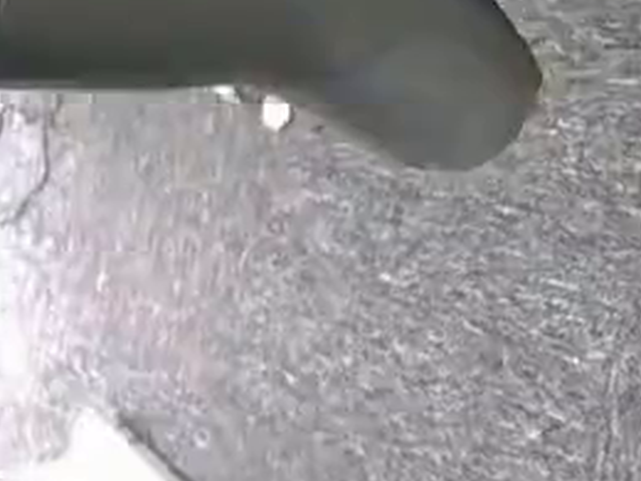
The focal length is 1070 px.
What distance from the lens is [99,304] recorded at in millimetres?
1253

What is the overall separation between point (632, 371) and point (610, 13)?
241 millimetres

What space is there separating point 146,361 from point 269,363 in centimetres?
22.3

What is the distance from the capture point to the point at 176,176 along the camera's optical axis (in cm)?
114.7

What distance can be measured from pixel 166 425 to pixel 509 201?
0.504 meters

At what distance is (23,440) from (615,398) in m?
0.912

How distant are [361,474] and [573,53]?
1.228 feet

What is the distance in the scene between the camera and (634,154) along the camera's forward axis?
0.679 metres

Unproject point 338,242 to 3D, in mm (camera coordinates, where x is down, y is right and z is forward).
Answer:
(3, 19, 924)

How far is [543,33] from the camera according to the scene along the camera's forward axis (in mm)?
758

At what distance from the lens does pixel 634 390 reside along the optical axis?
0.655 m

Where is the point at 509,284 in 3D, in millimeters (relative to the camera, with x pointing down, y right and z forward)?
(31, 136, 759)

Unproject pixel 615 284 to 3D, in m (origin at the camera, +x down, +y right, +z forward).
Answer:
(0.028, 0.192, 0.681)

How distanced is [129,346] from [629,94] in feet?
2.216

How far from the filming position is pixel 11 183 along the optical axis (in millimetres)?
1468

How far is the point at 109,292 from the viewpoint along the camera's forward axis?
124.1 centimetres

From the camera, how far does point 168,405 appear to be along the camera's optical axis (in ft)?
3.670

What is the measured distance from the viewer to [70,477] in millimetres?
1191
